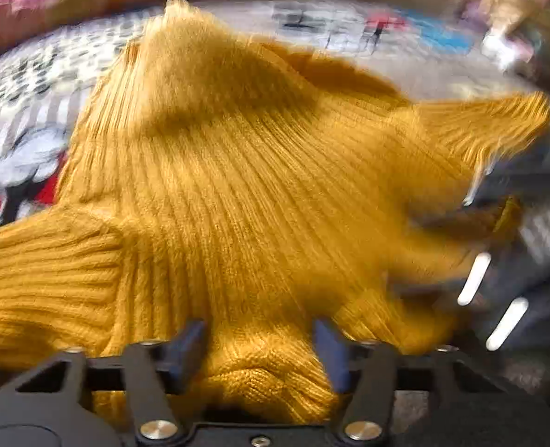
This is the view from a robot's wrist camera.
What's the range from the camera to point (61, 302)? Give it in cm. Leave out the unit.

13.0

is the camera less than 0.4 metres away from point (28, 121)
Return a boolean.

true

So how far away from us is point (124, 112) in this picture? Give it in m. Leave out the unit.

0.237

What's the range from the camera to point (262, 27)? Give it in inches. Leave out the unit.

18.2

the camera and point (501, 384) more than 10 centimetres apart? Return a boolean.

false

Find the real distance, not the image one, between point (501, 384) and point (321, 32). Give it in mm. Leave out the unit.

503

